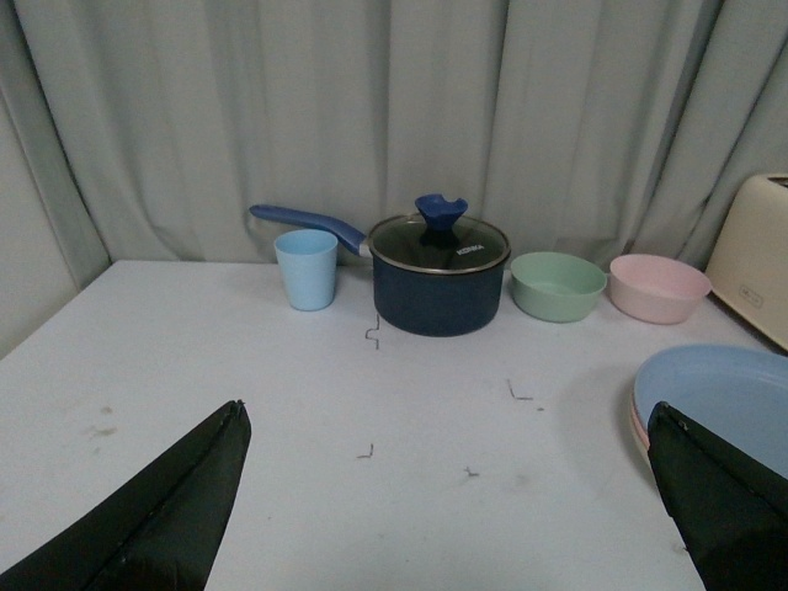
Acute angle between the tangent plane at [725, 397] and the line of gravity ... 82°
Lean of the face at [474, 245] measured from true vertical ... 83°
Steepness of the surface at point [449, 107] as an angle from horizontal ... 83°
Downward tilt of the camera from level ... 30°
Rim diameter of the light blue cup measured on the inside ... 0.07 m
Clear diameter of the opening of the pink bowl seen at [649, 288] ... 0.11 m
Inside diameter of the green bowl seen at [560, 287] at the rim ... 0.11 m
